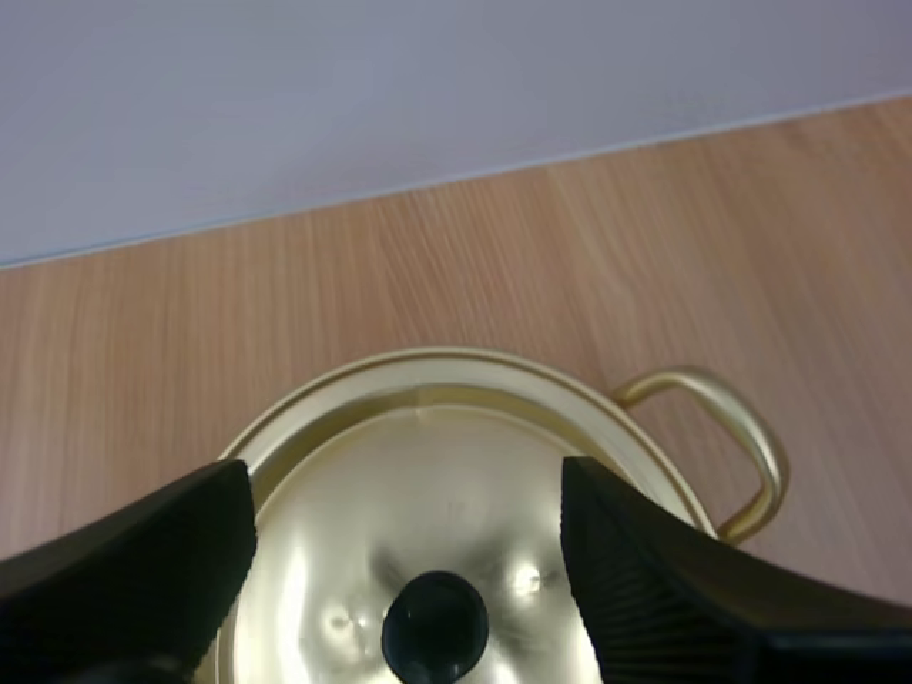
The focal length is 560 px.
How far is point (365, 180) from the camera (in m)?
0.281
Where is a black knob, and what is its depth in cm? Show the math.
Pixel: (435, 624)
Edges: (382, 627), (488, 627)
Size in pixels = 488 - 382 = 106 px
Real size: about 2.6 cm
Depth = focal length * real size / size in pixels = 560 * 2.6 / 106 = 13.7 cm
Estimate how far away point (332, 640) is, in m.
0.161
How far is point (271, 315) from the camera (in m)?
0.271
